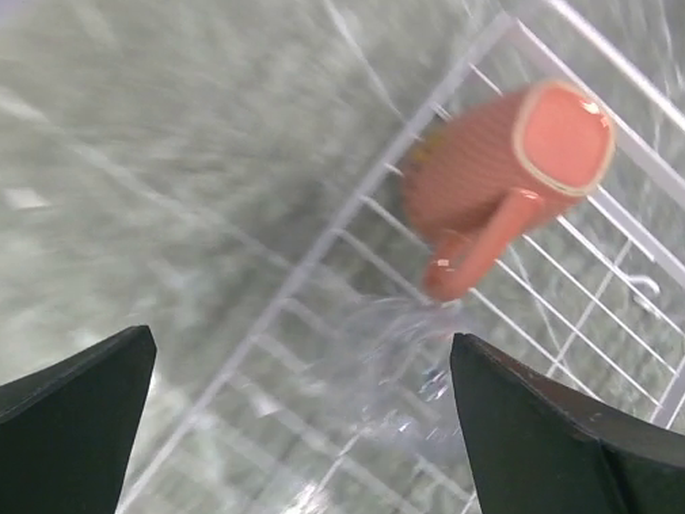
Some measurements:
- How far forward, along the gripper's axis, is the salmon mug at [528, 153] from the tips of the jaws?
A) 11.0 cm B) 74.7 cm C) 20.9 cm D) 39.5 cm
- A
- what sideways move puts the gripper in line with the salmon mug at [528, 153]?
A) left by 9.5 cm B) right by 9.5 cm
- B
